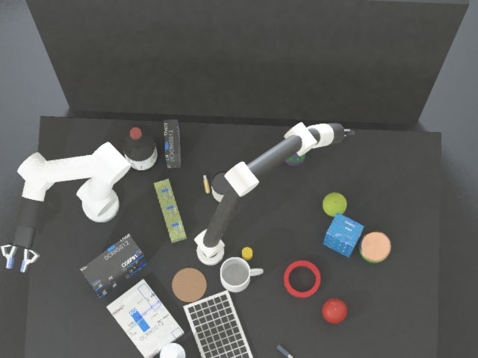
<question>The box at x=114, y=265 is how far from the book at x=145, y=319 (cm)?</question>
<answer>22 centimeters</answer>
<question>Pixel x=283, y=248 is how far from the can at x=375, y=247 (cm)?</question>
<answer>25 centimeters</answer>
<question>Pixel x=34, y=305 is how far from pixel x=361, y=282 (cm)?</question>
<answer>90 centimeters</answer>
<question>Pixel x=86, y=24 is how far from pixel x=125, y=14 (cm)?</question>
<answer>16 centimeters</answer>
